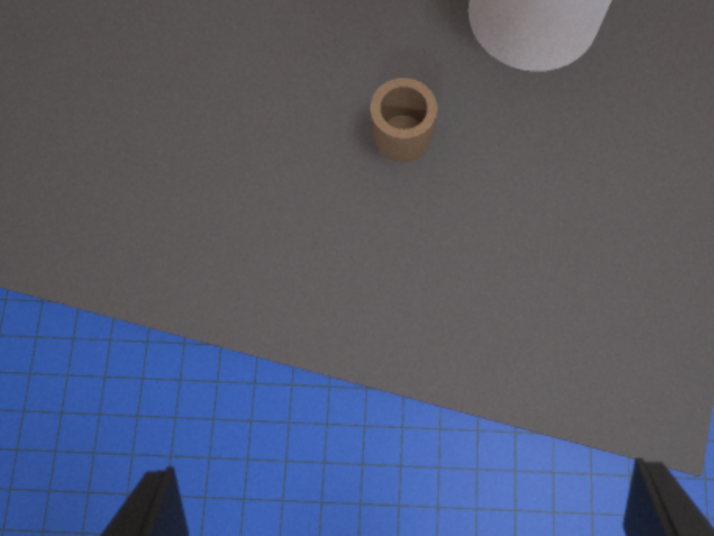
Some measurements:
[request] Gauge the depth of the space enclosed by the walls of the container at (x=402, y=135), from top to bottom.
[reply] 25 mm
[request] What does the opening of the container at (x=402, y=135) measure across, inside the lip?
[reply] 22 mm
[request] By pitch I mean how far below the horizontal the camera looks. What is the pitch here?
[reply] 72°
